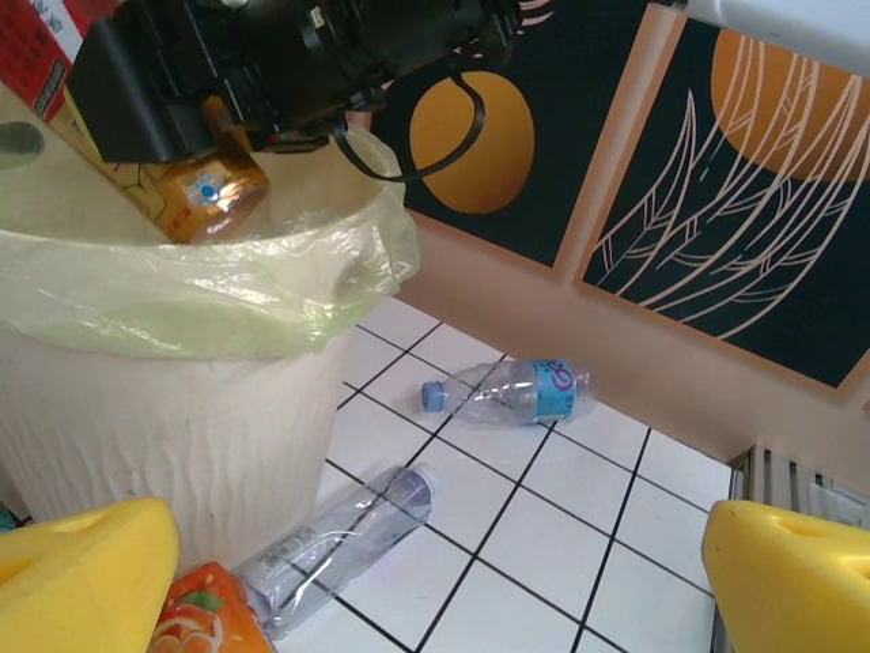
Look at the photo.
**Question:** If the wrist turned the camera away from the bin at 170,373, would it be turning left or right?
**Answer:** right

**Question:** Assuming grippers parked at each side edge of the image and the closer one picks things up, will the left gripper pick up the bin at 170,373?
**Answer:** yes

